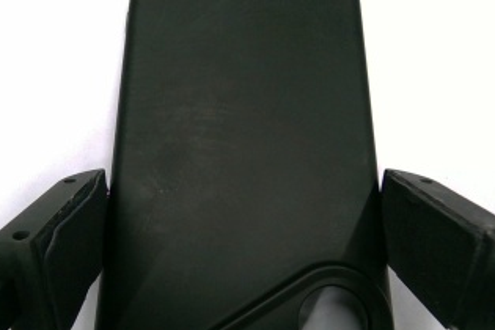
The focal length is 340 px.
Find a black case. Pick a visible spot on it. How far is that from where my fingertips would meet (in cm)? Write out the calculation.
Where the fingertips would meet: at (252, 194), depth ≈ 11.2 cm
Black case: at (245, 216), depth ≈ 8.7 cm
Ahead = object depth − fingertip depth = 8.7 − 11.2 = -2.5 cm
Right of the fingertips ≈ -0.4 cm
Down from the fingertips ≈ 0.5 cm
Distance = √(ahead² + right² + down²) = √((-2.5)² + (-0.4)² + 0.5²) = 2.6 cm
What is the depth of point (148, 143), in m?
0.091
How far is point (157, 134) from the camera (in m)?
0.092
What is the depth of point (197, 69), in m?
0.097
